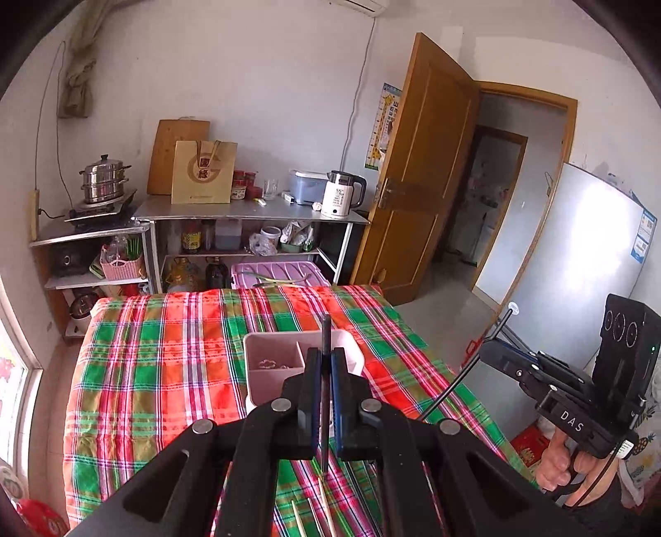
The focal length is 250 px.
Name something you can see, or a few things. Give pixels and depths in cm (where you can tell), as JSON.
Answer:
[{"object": "pink caddy", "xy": [273, 364]}, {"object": "bench", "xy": [165, 364], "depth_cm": 37.7}]

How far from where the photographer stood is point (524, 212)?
2032 mm

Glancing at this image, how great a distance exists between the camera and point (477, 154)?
276.0cm

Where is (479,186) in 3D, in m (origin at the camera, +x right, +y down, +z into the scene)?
(2.236, -1.514, 3.044)

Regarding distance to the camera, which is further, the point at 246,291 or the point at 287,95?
the point at 287,95

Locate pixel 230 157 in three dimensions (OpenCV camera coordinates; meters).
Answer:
(-0.473, -0.642, 1.053)

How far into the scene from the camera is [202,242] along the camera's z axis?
4.483 ft

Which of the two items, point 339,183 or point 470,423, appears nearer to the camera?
point 470,423

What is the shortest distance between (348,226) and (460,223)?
2733 millimetres

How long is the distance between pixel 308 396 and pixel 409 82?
1.515 metres

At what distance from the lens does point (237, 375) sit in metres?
0.400

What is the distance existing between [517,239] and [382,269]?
5.919 ft

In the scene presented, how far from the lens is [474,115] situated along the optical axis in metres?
1.331

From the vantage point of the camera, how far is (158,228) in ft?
3.212

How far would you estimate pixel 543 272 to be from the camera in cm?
74.0

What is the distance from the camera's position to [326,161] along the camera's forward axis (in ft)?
5.023

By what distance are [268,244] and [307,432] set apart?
4.878 ft

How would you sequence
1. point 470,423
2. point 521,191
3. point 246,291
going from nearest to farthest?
point 470,423, point 246,291, point 521,191
